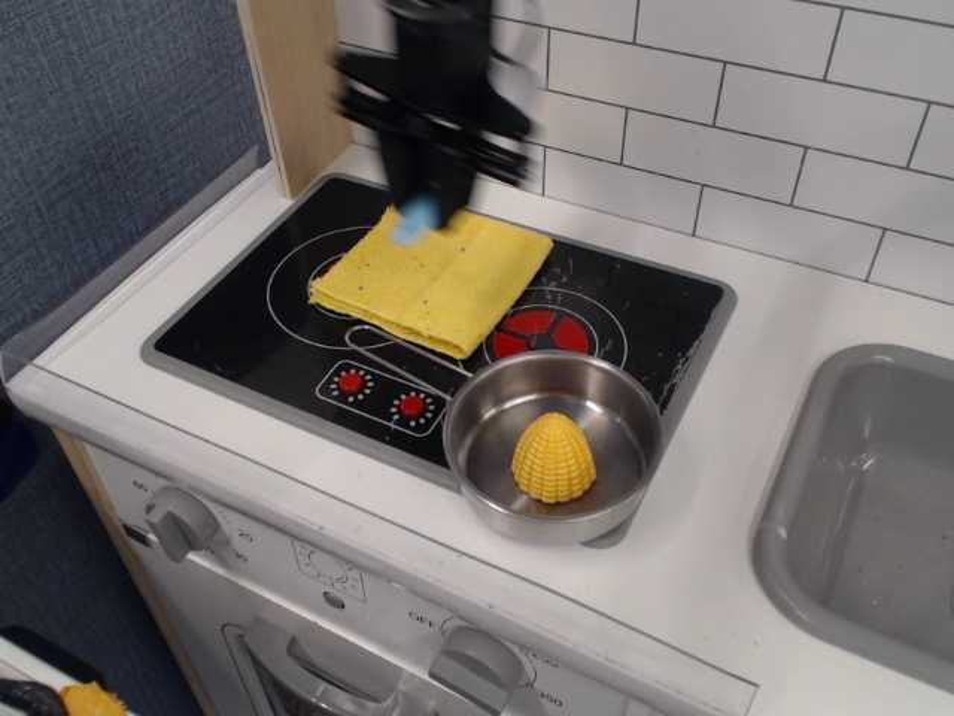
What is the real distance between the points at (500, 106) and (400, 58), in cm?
4.8
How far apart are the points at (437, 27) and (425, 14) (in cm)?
0.8
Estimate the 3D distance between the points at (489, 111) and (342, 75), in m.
0.075
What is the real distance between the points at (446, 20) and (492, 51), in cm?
5.7
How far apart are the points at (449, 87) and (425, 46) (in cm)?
2.1
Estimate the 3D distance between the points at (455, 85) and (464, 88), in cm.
1.0
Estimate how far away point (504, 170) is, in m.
0.406
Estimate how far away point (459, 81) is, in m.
0.393
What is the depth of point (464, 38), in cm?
37.9
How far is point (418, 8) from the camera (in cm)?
36.2
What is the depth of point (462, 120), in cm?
39.2
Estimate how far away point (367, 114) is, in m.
0.425
